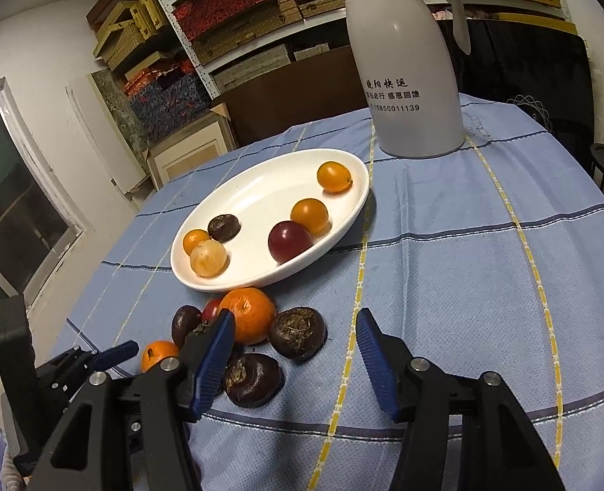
Prompt: Distance of the red plum at (290, 241) from the lens in inches? Reply in plain English.
Response: Depth: 8.7 in.

Prompt: Estimate how far from the lens the white plate at (252, 188) is. I need it in inches. Reply in plain English.
Response: About 15.5 in.

Prompt: the depth at the point at (204, 153) in inches? Reply in plain English.
Response: Depth: 48.1 in.

Prompt: From the viewpoint of this shot, is the white thermos jug at (409, 74) under 5 in away? True or false?
Response: false

Prompt: Which sits further from the lens, the point at (246, 436) or the point at (449, 285)? Reply in plain English.
Response: The farther one is the point at (449, 285).

